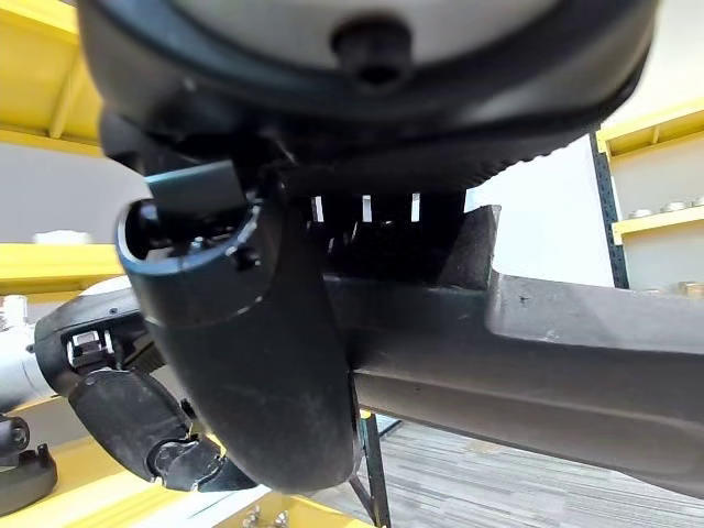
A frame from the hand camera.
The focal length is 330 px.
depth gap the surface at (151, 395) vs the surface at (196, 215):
14.2 centimeters
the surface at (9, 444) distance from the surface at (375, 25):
29.7 centimeters
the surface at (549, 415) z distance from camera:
8.0 centimeters
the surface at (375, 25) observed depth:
4.3 centimeters
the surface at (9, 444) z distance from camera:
19.8 centimeters
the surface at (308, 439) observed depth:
7.7 centimeters
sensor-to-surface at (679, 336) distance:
6.7 centimeters
